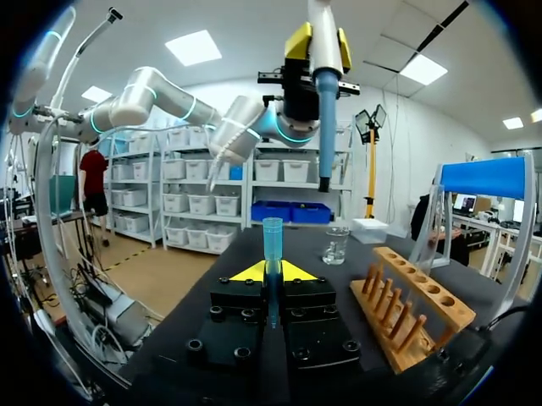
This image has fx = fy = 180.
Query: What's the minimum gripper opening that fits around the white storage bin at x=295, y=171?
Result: Best guess: 254 mm.
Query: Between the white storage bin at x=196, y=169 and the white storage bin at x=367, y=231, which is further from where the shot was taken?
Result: It's the white storage bin at x=196, y=169.
